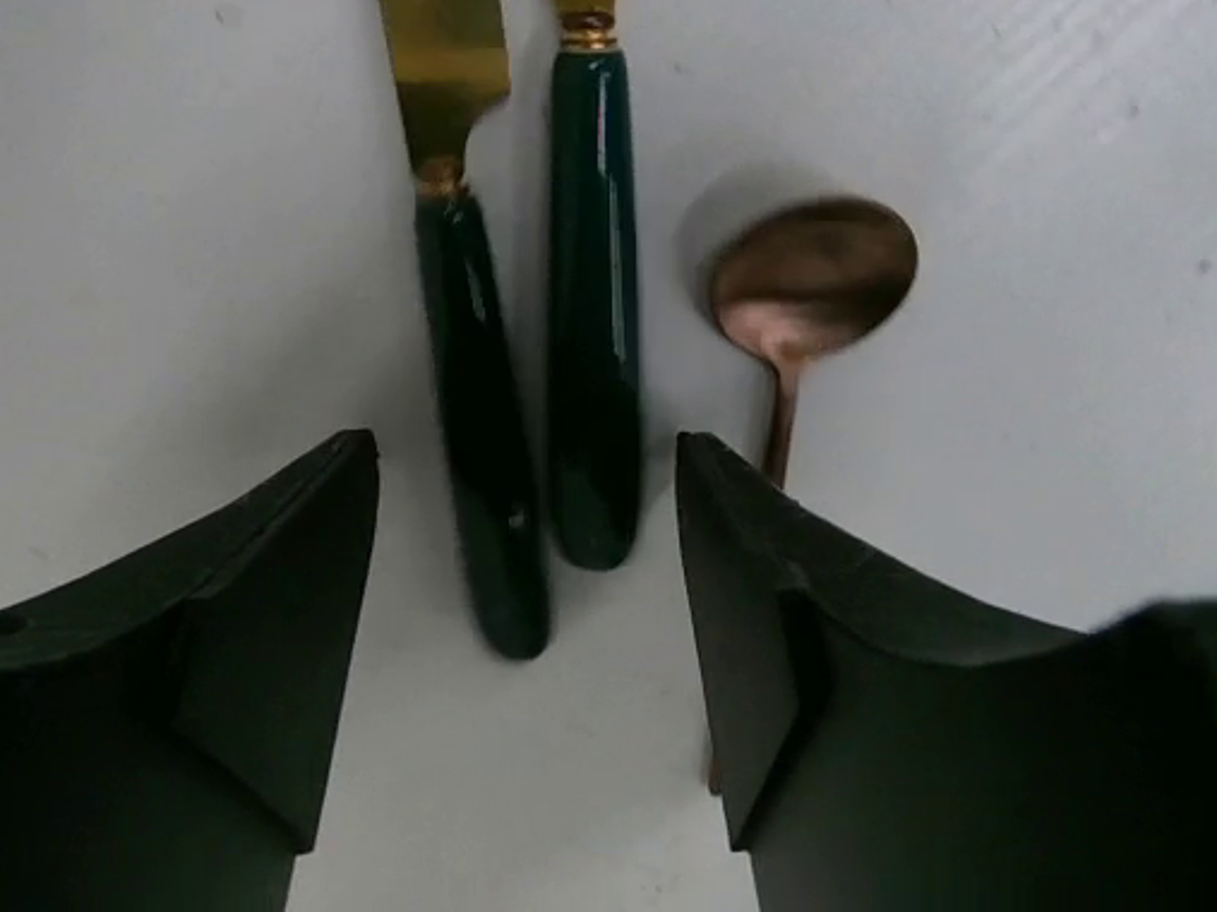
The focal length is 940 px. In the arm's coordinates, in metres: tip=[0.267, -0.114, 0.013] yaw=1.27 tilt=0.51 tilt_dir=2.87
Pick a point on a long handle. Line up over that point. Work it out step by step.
Long handle: pixel (493, 505)
Going straight down, the gripper lands at: (520, 451)
Offset right in the image ≈ -0.005 m
Offset up in the image ≈ -0.008 m
Image right, in the arm's axes = (cos(yaw), sin(yaw)) = (cos(1.27), sin(1.27)) = (0.296, 0.955)
Image up, in the arm's axes = (-sin(yaw), cos(yaw)) = (-0.955, 0.296)
Move = offset right × image right + offset up × image up = -0.005 × (0.296, 0.955) + (-0.008) × (-0.955, 0.296) = (0.006, -0.007) m
New position = tip + move = (0.267, -0.114) + (0.006, -0.007) = (0.273, -0.121) m
Length of the move = √(0.006² + (-0.007)²) = 0.009 m
Already lined up (within 0.02 m)? 0.009 < 0.02, so yes
